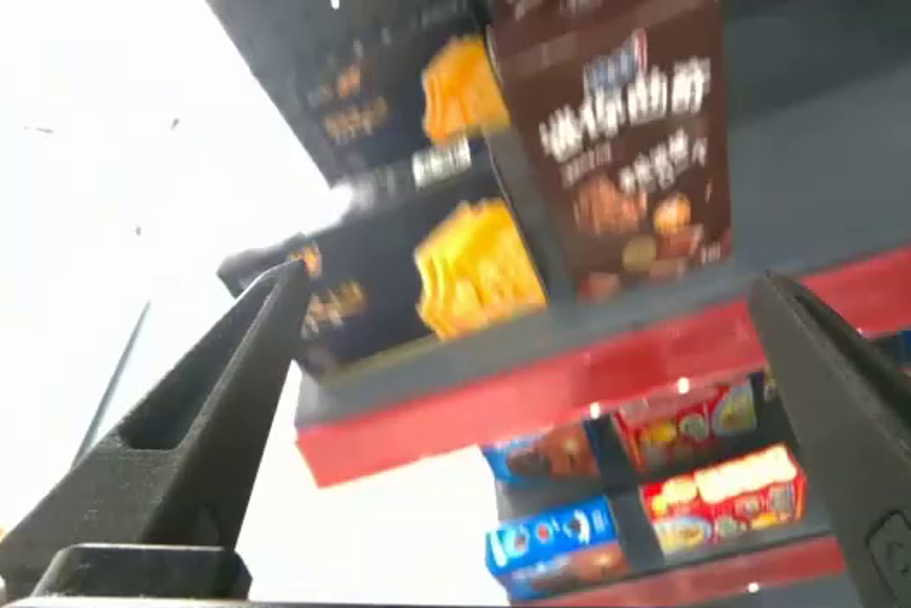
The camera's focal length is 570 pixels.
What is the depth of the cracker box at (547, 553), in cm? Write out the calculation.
Real size ≈ 13.5 cm
Edges: (490, 569), (616, 535)
Size in pixels = √((616 - 490)² + (569 - 535)²) = 131 px
Distance = focal length × real size / size in pixels = 570 × 13.5 / 131 = 58.7 cm
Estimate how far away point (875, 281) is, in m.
0.299
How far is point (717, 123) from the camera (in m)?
0.262
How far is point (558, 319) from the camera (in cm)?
34.2
